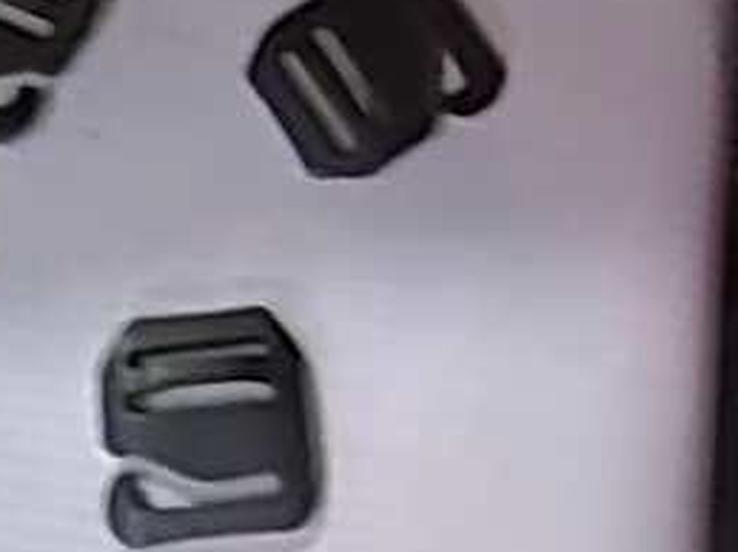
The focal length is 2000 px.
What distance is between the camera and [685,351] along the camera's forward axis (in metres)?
0.303

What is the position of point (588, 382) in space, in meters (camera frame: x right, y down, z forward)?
(0.033, 0.016, 0.301)

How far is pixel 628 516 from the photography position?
0.972 feet

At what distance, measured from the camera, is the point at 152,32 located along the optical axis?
32.0 cm

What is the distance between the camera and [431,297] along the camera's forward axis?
1.001 feet

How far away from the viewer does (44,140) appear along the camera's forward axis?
316 mm

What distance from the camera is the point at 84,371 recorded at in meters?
0.304

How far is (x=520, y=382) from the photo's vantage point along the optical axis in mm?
301

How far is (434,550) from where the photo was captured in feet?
0.965

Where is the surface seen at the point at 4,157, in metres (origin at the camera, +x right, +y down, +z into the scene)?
(-0.057, -0.019, 0.315)

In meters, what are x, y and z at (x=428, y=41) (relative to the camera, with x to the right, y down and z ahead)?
(0.010, -0.038, 0.318)

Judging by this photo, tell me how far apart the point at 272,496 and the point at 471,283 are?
1.75 inches

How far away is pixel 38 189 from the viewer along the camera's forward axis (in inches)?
12.34
